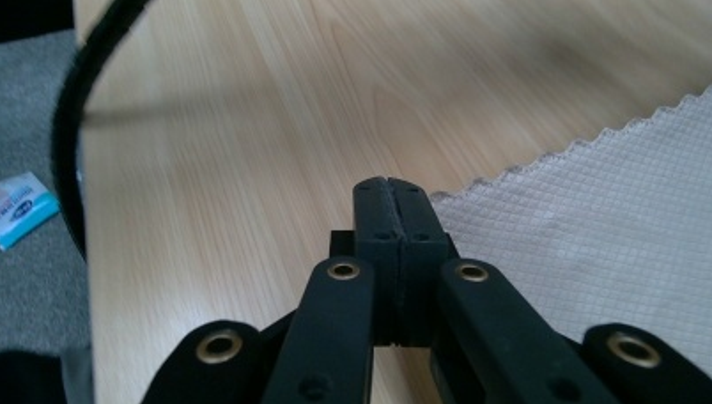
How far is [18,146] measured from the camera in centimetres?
100.5

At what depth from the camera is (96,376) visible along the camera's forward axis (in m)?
0.122

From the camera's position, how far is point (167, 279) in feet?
0.459

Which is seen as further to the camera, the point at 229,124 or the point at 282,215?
the point at 229,124

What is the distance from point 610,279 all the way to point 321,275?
129mm

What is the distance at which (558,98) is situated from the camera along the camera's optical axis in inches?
7.83

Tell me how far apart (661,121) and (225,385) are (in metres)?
0.231

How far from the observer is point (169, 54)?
0.207m

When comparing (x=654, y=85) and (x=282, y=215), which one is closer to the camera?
(x=282, y=215)

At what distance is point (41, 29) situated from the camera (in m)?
1.259

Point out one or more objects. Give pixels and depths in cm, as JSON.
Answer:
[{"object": "blue-white packet", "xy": [11, 206], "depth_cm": 89.0}]

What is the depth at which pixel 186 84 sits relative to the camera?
195 mm

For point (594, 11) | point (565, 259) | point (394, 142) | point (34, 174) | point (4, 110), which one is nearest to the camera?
point (565, 259)

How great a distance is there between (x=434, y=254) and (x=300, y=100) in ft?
0.448

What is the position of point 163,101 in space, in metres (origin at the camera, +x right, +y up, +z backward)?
(-0.095, 0.049, -0.187)

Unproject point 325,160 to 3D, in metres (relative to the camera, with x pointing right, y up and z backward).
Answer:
(-0.014, 0.019, -0.172)

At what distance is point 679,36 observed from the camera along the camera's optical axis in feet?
0.758
